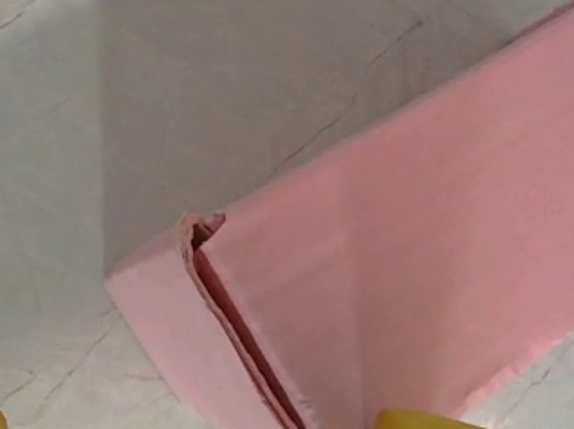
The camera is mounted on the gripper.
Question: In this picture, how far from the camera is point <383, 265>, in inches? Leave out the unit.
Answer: 4.1

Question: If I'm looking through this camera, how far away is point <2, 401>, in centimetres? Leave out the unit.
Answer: 17.4

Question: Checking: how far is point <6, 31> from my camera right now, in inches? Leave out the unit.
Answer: 7.3

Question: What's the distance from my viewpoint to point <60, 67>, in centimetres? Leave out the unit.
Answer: 19.0

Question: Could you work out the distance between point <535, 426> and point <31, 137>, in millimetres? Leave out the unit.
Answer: 169

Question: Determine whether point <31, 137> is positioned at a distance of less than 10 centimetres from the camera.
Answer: No.

